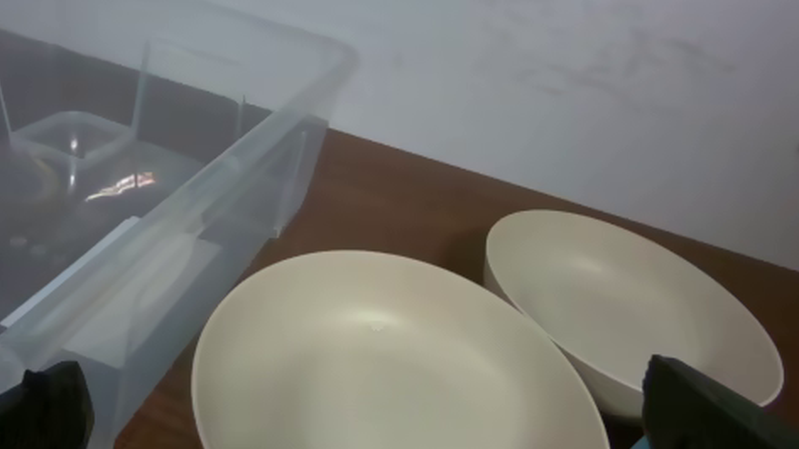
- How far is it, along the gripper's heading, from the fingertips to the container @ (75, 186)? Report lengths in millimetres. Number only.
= 310
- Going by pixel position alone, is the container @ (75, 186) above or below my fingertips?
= above
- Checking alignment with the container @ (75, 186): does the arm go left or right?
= left
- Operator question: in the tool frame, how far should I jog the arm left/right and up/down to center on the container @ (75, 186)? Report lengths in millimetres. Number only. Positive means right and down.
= [-216, 101]
